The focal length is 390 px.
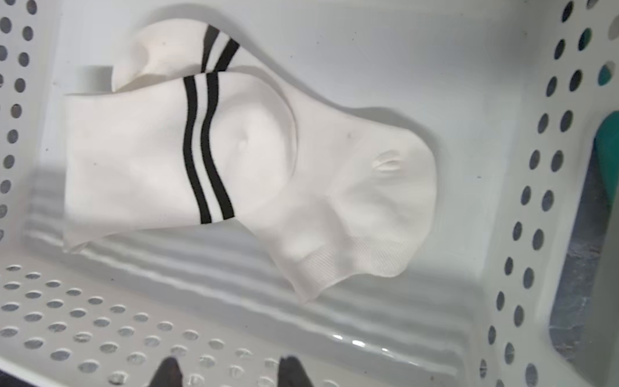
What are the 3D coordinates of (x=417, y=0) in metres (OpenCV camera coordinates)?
(0.050, -0.088, 0.199)

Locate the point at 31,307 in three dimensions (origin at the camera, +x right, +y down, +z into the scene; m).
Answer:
(-0.144, 0.056, 0.182)

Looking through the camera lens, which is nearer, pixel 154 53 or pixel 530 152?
pixel 530 152

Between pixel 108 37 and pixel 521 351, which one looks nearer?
pixel 521 351

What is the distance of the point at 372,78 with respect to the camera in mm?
204

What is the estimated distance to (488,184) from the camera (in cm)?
20.5

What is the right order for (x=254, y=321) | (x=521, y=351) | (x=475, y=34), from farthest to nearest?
(x=254, y=321), (x=475, y=34), (x=521, y=351)

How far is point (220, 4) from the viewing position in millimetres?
205

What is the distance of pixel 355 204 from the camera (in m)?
0.204

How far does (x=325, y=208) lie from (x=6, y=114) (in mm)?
188

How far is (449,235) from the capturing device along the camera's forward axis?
20.9 centimetres

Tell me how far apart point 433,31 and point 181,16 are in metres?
0.132

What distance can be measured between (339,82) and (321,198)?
5.6 cm

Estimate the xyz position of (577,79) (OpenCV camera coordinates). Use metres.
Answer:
(0.095, -0.040, 0.165)

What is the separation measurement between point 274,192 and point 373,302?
0.072m

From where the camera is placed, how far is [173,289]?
0.224m

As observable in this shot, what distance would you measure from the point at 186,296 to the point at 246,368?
0.181 feet

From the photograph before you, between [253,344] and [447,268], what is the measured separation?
0.341 ft

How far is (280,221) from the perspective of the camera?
21.0cm

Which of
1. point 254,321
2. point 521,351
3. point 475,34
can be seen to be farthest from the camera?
point 254,321

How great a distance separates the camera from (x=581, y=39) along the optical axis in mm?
166

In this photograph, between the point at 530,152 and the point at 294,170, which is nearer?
the point at 530,152

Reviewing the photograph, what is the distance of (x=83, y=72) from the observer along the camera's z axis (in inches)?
8.49
